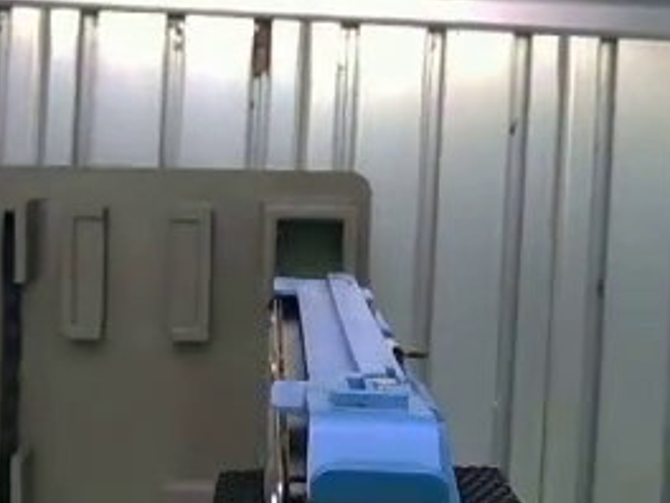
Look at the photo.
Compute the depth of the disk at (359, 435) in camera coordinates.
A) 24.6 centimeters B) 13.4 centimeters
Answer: B
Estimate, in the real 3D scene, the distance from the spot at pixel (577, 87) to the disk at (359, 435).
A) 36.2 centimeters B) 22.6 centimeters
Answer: A
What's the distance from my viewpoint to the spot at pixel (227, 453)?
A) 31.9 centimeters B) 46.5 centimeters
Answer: B
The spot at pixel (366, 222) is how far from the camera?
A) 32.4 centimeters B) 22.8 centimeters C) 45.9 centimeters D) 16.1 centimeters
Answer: C
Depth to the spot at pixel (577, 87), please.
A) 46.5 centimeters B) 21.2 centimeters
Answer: A
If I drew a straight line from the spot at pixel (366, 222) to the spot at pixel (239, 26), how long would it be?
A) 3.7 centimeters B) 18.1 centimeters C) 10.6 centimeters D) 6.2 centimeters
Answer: C
